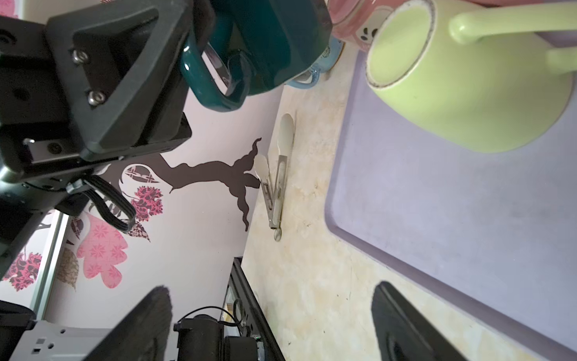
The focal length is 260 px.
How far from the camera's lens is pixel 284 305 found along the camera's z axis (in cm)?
46.3

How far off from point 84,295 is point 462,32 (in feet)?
2.889

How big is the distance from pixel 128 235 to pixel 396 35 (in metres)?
0.746

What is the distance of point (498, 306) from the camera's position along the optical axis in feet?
0.627

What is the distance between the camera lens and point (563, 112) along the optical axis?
17.6 centimetres

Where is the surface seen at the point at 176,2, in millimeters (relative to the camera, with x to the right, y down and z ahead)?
(-48, -71, 103)

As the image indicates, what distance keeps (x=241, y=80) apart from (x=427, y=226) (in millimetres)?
202

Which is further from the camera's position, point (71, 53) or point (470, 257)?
point (470, 257)

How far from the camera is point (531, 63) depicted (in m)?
0.159

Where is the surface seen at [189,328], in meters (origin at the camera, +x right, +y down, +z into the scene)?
(-0.153, 0.209, 0.420)

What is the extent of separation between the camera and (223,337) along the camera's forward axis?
44.9 cm

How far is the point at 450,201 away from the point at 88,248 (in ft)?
2.575

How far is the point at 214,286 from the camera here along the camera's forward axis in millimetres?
790

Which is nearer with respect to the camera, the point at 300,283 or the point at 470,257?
the point at 470,257

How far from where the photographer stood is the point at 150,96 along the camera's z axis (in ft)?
0.404

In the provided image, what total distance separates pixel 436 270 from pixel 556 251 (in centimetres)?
7.8

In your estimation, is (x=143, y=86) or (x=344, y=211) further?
(x=344, y=211)

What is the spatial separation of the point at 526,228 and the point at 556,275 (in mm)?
27

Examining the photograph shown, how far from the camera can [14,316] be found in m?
0.333

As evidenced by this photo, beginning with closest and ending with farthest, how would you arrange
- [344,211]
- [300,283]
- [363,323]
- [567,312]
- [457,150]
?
[567,312], [457,150], [363,323], [344,211], [300,283]

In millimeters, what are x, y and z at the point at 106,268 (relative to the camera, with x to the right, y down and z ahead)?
(-474, 209, 679)

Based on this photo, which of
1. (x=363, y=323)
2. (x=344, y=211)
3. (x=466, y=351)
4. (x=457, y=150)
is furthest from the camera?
(x=344, y=211)

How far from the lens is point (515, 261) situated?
18.8 centimetres
